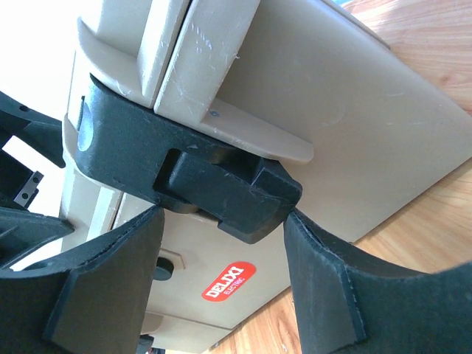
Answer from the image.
### Relative to the black latch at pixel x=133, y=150, is the camera's pointing error a rightward one?
Yes

### If only the right half of the picture were kept, would the black latch be cropped out?
Yes

